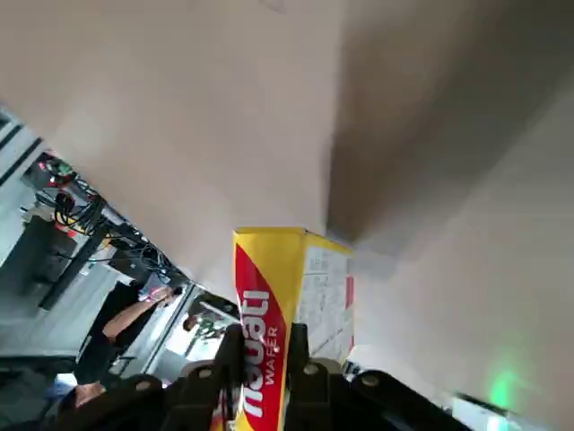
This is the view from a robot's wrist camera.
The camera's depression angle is 21°.
